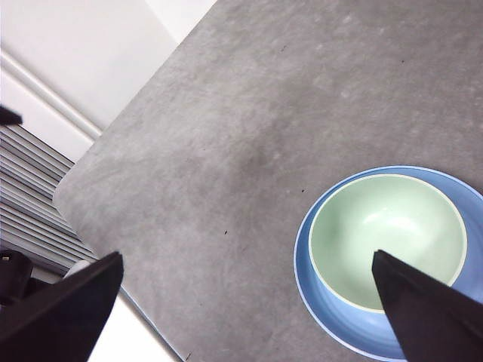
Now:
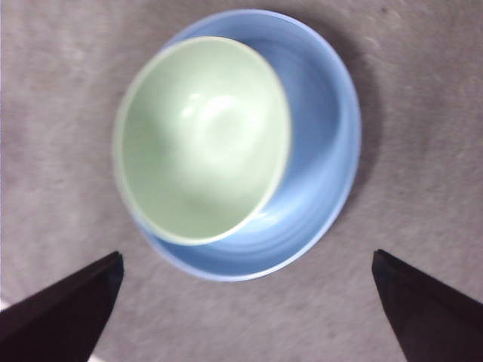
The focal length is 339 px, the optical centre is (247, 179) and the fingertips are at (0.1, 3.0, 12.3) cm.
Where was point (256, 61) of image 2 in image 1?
[447, 205]
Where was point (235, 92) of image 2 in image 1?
[413, 218]
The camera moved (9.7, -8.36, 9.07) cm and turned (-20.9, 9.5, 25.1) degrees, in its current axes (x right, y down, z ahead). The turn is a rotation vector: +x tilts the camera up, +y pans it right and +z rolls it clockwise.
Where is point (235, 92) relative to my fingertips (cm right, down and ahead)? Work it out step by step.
Same point in image 1: (413, 218)
Lens distortion: small
Corrected for the turn = (413, 218) rotated by (20.9, -9.5, -25.1) degrees = (331, 34)
Shift in x = 331 - 235 = 96 px
Pixels from centre = 331 - 247 = 84 px
Depth = (focal length · move right - pixels from centre · move ahead) / shift = (339 · 9.7 - 84 · 9.07) / 96 = (3288.3 - 761.88) / 96 = 2526.42 / 96 = 26.3 cm
Right of the camera = (x - centre x) · depth / focal length = (235 - 247) · 26.3 / 339 = -0.9 cm
Down from the camera = (y - centre y) · depth / focal length = (92 - 179) · 26.3 / 339 = -6.7 cm
From the fingertips = (right, down, depth) - fingertips = (-0.9, -6.7, 26.3) - (0.1, 3.0, 12.3) = (-1.0, -9.7, 14.0) cm
Between the fingers? no
